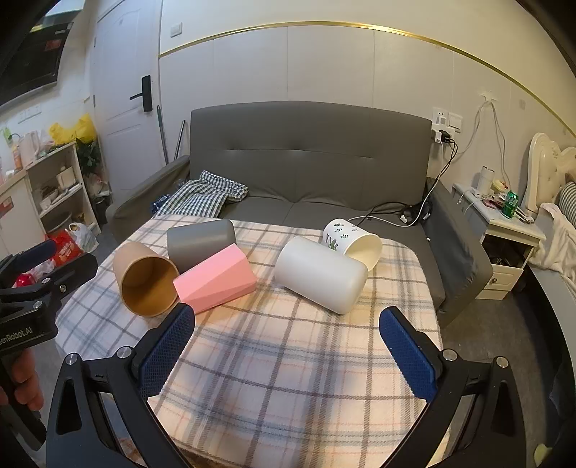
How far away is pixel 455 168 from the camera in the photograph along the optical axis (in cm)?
83.9

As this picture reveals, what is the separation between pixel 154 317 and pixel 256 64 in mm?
1099

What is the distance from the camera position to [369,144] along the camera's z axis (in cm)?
80.8

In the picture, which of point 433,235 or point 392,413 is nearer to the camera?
point 392,413

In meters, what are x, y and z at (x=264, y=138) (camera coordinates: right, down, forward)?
(-0.106, -0.457, 0.907)

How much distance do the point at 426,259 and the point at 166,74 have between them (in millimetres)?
1597

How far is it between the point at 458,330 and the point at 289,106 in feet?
3.989

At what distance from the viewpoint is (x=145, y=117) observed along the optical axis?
1.062 metres

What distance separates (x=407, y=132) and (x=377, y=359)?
2.893 ft

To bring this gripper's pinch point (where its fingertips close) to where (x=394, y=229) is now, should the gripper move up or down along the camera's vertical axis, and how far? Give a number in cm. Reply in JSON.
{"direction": "up", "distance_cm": 8.3}

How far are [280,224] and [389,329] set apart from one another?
2.426 ft

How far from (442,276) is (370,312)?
51.9cm

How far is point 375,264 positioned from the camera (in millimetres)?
332

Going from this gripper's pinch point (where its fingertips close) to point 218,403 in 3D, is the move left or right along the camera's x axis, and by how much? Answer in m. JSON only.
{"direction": "left", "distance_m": 0.070}

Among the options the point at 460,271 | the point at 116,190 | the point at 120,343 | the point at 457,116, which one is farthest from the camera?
the point at 116,190

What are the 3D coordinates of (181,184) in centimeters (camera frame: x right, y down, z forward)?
(-54.9, -29.4, 102.4)

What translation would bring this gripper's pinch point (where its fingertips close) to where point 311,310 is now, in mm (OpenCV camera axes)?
(29, 51, 145)

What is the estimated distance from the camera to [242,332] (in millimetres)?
245

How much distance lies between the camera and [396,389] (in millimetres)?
177

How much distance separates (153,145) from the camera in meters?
1.173

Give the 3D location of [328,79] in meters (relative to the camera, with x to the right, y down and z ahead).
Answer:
(0.181, -0.724, 0.787)

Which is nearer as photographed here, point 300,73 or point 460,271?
point 460,271

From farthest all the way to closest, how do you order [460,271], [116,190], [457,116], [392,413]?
[116,190]
[457,116]
[460,271]
[392,413]

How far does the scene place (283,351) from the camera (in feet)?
0.742

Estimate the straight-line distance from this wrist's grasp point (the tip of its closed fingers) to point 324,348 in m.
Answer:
0.136

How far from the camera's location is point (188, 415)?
0.153 metres
